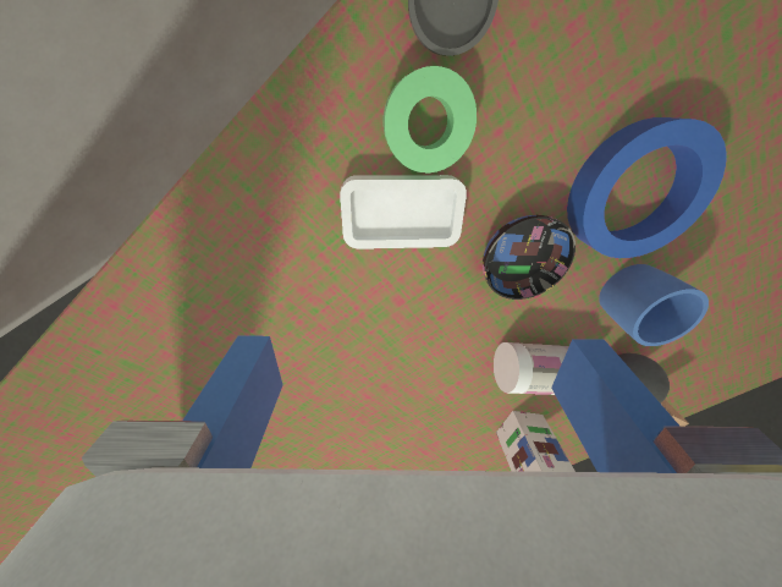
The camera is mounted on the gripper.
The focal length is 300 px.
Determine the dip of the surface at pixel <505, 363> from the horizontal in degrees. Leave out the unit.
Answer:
90
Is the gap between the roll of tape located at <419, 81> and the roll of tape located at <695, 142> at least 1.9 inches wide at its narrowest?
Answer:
Yes
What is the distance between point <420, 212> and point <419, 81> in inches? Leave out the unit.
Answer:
3.6
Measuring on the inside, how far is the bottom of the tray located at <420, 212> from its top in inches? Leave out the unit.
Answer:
0.3
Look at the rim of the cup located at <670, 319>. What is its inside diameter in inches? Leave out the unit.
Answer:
2.2
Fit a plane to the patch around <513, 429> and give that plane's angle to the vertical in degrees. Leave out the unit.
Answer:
1
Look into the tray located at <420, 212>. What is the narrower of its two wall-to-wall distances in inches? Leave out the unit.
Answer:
1.6
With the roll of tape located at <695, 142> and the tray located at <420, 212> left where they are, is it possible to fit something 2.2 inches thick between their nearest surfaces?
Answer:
Yes
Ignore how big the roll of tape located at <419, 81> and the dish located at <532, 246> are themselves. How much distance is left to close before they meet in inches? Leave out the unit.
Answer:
2.8
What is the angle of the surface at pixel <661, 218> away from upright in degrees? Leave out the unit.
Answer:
0
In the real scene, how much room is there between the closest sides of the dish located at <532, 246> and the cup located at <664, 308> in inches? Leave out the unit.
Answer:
2.7
